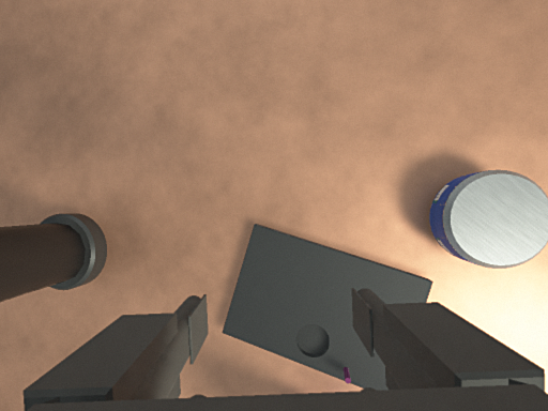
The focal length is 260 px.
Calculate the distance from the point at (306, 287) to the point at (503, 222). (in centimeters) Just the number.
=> 18
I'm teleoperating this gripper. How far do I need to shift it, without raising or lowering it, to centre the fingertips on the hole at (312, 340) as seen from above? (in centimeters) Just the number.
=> 9
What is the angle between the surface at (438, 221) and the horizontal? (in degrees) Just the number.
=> 89
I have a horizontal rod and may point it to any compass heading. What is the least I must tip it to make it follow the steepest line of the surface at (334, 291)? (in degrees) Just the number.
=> 0
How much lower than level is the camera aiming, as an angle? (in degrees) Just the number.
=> 81
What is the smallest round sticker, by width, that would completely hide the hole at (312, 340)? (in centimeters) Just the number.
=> 3
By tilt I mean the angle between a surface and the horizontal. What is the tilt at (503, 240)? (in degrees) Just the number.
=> 0
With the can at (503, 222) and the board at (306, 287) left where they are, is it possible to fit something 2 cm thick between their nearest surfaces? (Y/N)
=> Y
